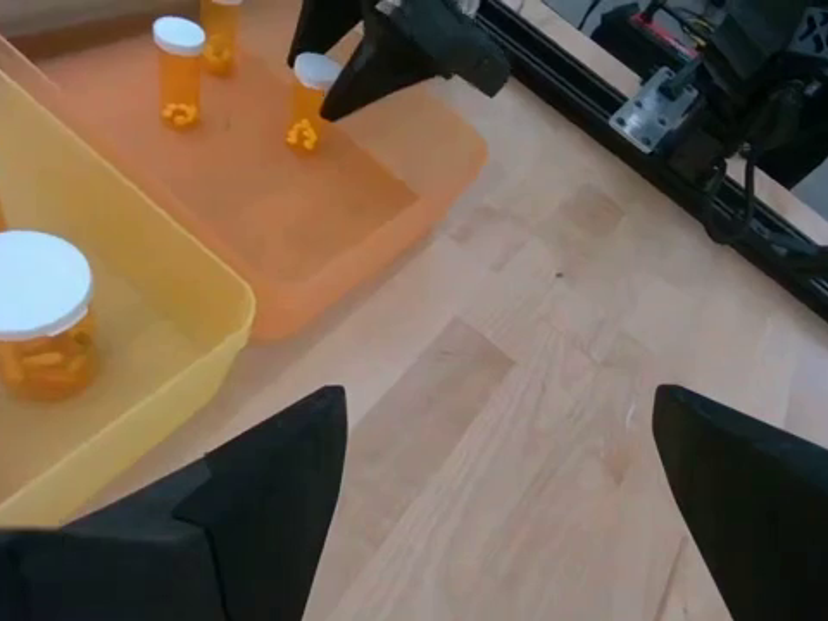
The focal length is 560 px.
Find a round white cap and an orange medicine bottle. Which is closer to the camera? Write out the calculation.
Round white cap: pixel (12, 287), depth ≈ 19.8 cm
Orange medicine bottle: pixel (316, 68), depth ≈ 33.7 cm
Comparison: 19.8 < 33.7
Closer: round white cap
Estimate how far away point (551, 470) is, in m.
0.320
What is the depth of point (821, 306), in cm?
51.3
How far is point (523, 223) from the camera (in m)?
0.431
